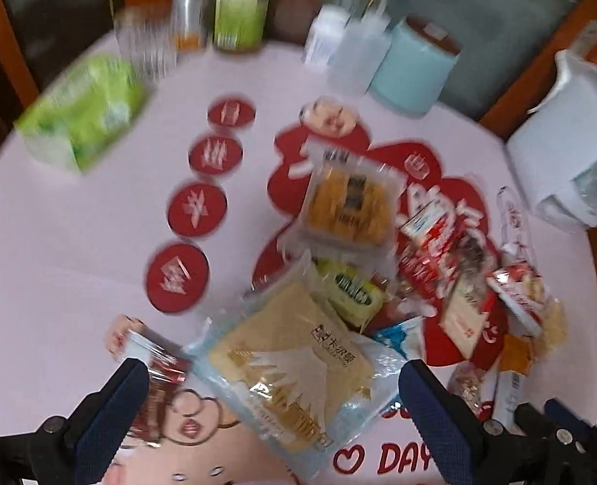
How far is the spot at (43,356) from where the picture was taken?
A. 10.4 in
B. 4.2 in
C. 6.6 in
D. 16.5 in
C. 6.6 in
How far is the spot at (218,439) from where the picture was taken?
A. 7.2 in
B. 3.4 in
A. 7.2 in
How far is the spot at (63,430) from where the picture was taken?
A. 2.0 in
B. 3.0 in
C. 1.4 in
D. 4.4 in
A. 2.0 in
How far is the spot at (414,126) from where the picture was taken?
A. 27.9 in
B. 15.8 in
B. 15.8 in
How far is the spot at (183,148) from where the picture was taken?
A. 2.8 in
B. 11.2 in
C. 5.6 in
B. 11.2 in
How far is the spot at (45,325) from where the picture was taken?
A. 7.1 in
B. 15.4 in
A. 7.1 in
